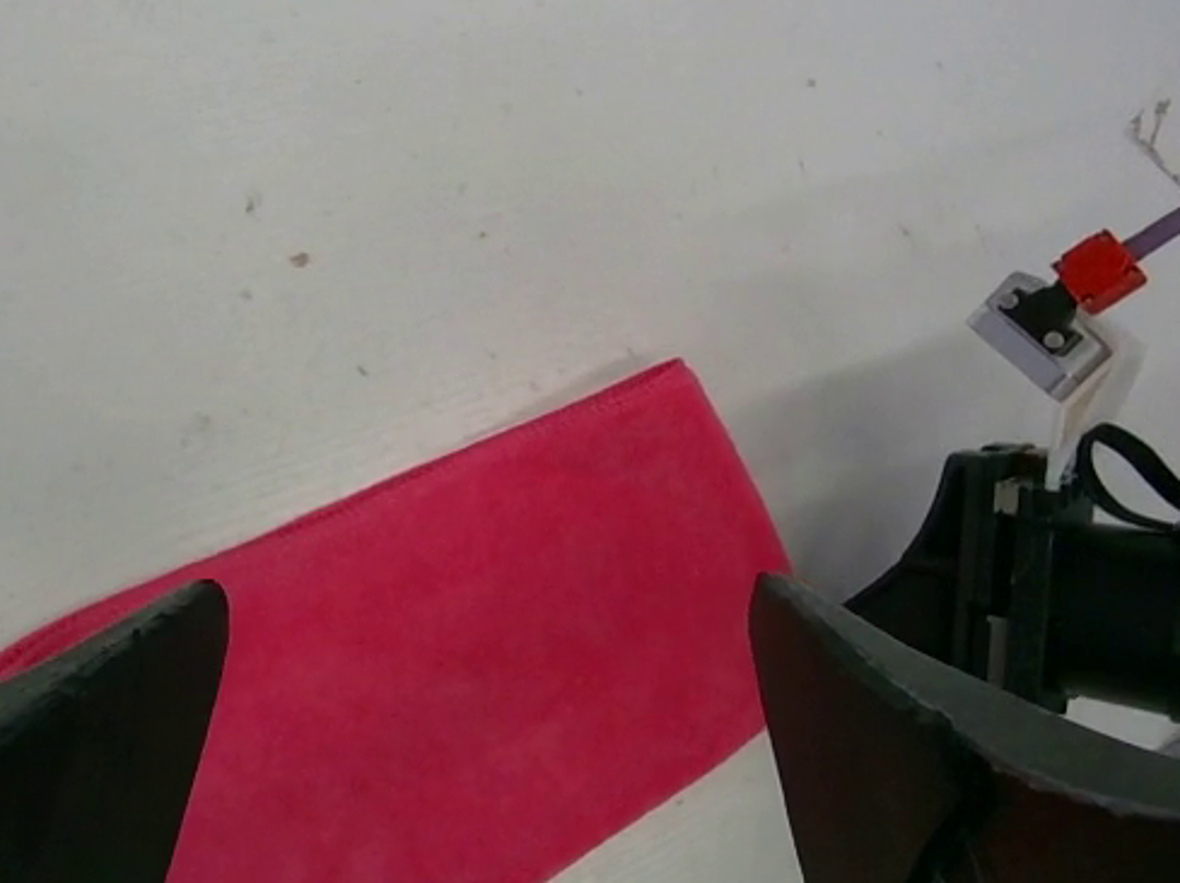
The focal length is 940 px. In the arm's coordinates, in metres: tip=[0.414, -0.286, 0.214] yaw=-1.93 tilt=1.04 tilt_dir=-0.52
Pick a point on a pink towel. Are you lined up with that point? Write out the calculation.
Pink towel: pixel (486, 659)
Where the gripper would land, going straight down: (362, 593)
Error right in the image ~ 0.044 m
Error up in the image ~ -0.023 m
Image right, in the arm's axes = (cos(yaw), sin(yaw)) = (cos(-1.93), sin(-1.93)) = (-0.352, -0.936)
Image up, in the arm's axes = (-sin(yaw), cos(yaw)) = (0.936, -0.352)
Move = error right * image right + error up * image up = 0.044 * (-0.352, -0.936) + (-0.023) * (0.936, -0.352) = (-0.037, -0.033) m
Goal = tip + move = (0.414, -0.286) + (-0.037, -0.033) = (0.377, -0.319) m
Length of the move = sqrt((-0.037)**2 + (-0.033)**2) = 0.050 m
Lined up (within 0.02 m)? 0.050 >= 0.02, so no
